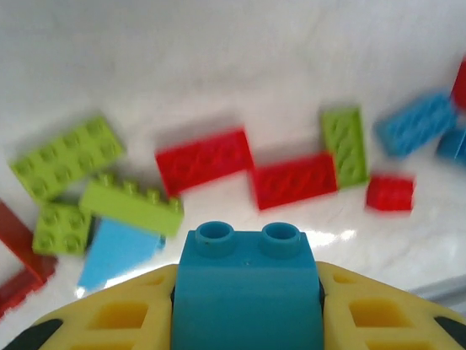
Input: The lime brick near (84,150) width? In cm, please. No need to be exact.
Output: The lime brick near (84,150): about 3cm.
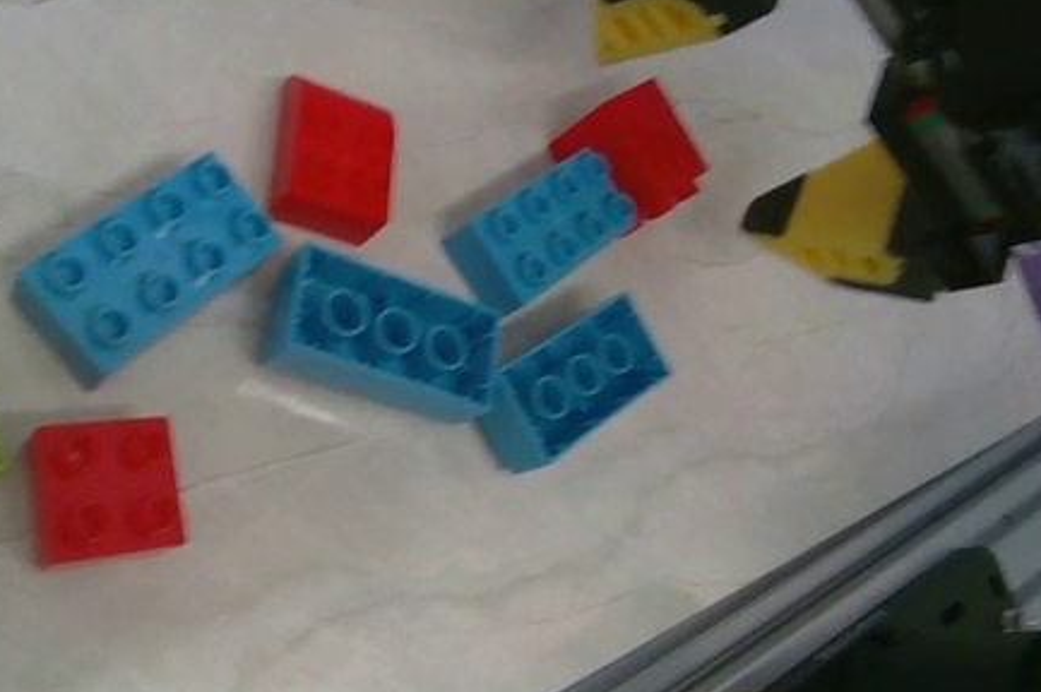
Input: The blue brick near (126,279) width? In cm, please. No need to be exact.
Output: The blue brick near (126,279): about 3cm.
